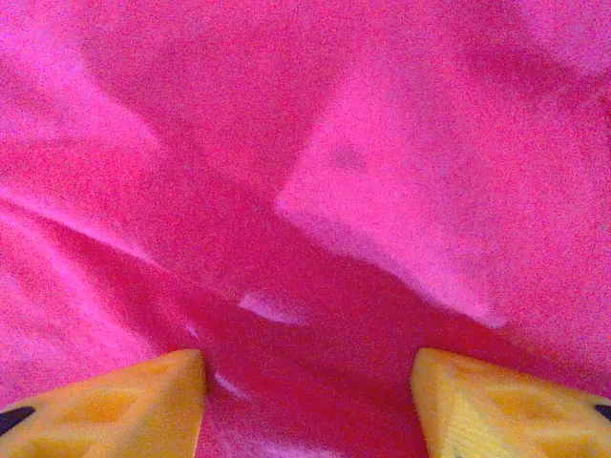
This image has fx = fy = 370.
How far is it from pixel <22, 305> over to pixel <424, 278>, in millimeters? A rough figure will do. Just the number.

106

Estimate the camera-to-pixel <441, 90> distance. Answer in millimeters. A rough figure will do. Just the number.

73

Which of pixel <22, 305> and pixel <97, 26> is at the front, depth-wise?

pixel <97, 26>

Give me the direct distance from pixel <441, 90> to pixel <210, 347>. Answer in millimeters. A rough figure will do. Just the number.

77

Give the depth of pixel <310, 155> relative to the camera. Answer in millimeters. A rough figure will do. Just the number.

80

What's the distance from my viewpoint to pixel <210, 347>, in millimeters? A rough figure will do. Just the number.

90

